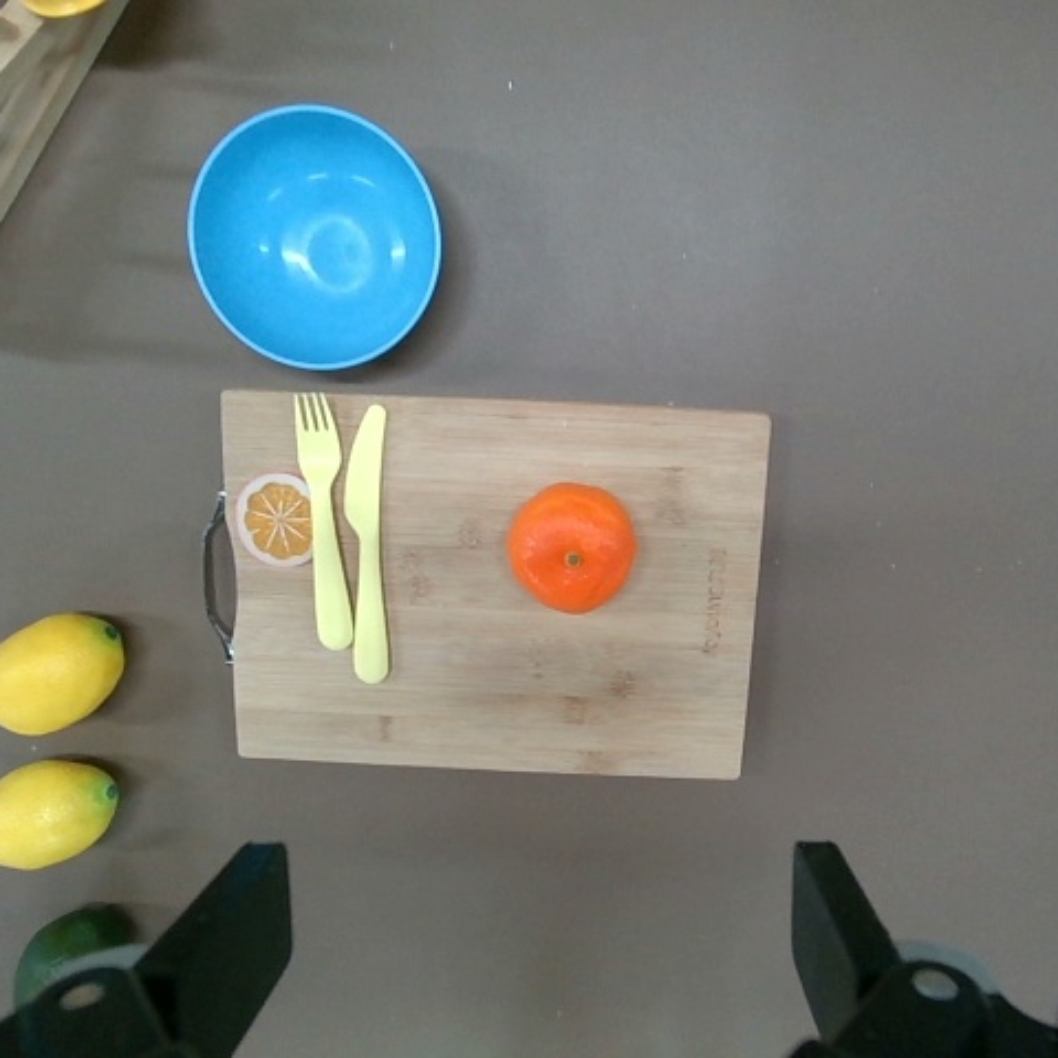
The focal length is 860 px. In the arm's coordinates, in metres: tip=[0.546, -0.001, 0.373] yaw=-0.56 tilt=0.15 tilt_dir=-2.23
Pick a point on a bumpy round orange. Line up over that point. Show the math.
Bumpy round orange: pixel (574, 545)
Going straight down, the gripper lands at: (587, 518)
Error right in the image ≈ -0.007 m
Error up in the image ≈ -0.015 m
Image right, in the arm's axes = (cos(yaw), sin(yaw)) = (cos(-0.56), sin(-0.56)) = (0.847, -0.531)
Image up, in the arm's axes = (-sin(yaw), cos(yaw)) = (0.531, 0.847)
Move = error right × image right + error up × image up = -0.007 × (0.847, -0.531) + (-0.015) × (0.531, 0.847) = (-0.014, -0.009) m
Target = tip + move = (0.546, -0.001) + (-0.014, -0.009) = (0.532, -0.010) m
Distance to move = √((-0.014)² + (-0.009)²) = 0.017 m
Lined up to begin with (within 0.02 m)? 0.017 < 0.02, so yes
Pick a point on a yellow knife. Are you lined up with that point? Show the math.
Yellow knife: pixel (366, 450)
Going straight down, the gripper lands at: (587, 518)
Error right in the image ≈ -0.134 m
Error up in the image ≈ 0.032 m
Image right, in the arm's axes = (cos(yaw), sin(yaw)) = (cos(-0.56), sin(-0.56)) = (0.847, -0.531)
Image up, in the arm's axes = (-sin(yaw), cos(yaw)) = (0.531, 0.847)
Move = error right × image right + error up × image up = -0.134 × (0.847, -0.531) + 0.032 × (0.531, 0.847) = (-0.097, 0.098) m
Target = tip + move = (0.546, -0.001) + (-0.097, 0.098) = (0.449, 0.097) m
Distance to move = √((-0.097)² + 0.098²) = 0.138 m
Lined up (within 0.02 m)? 0.138 ≥ 0.02, so no
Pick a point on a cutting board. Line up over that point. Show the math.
Cutting board: pixel (505, 684)
Going straight down, the gripper lands at: (587, 518)
Error right in the image ≈ -0.056 m
Error up in the image ≈ -0.120 m
Image right, in the arm's axes = (cos(yaw), sin(yaw)) = (cos(-0.56), sin(-0.56)) = (0.847, -0.531)
Image up, in the arm's axes = (-sin(yaw), cos(yaw)) = (0.531, 0.847)
Move = error right × image right + error up × image up = -0.056 × (0.847, -0.531) + (-0.120) × (0.531, 0.847) = (-0.111, -0.072) m
Target = tip + move = (0.546, -0.001) + (-0.111, -0.072) = (0.435, -0.073) m
Distance to move = √((-0.111)² + (-0.072)²) = 0.132 m
Lined up to begin with (within 0.02 m)? 0.132 ≥ 0.02, so no
